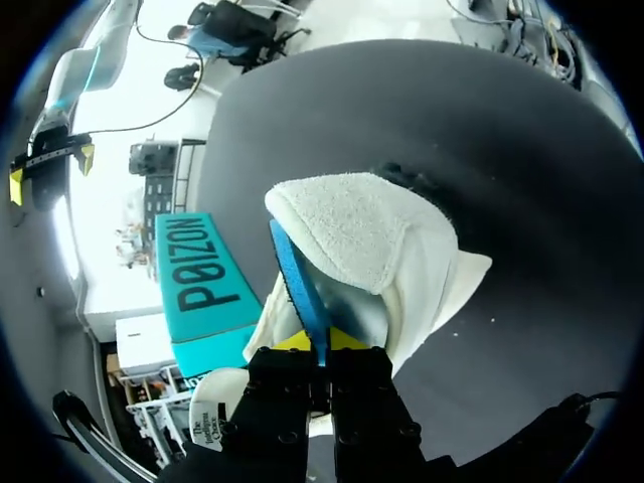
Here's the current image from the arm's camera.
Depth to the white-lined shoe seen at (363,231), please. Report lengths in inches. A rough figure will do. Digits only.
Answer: 3
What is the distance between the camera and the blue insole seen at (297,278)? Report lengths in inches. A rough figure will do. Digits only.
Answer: 4
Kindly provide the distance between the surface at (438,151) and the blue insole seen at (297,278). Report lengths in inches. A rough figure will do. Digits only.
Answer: 5
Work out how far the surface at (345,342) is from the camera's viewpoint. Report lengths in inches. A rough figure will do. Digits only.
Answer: 4
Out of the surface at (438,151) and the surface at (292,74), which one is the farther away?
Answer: surface at (292,74)
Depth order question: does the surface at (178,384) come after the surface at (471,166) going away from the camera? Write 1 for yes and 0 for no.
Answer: 1
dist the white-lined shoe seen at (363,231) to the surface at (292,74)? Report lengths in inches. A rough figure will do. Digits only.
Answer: 12
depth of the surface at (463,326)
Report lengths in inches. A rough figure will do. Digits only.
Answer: 5
